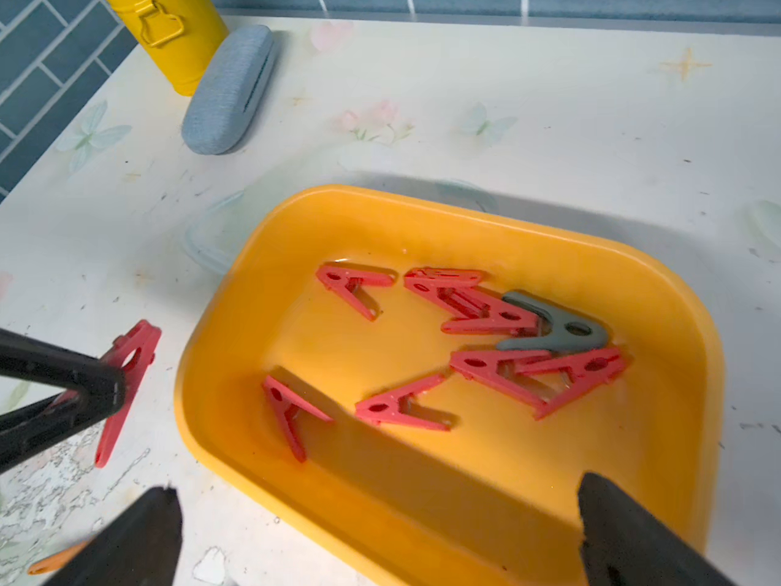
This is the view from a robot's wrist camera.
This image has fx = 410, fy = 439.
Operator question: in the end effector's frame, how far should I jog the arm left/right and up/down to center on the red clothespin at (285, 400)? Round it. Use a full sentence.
The gripper should go 5 cm to the left and 11 cm down.
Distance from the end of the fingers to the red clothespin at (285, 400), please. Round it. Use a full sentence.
Right now, the red clothespin at (285, 400) is 18 cm from the gripper tips.
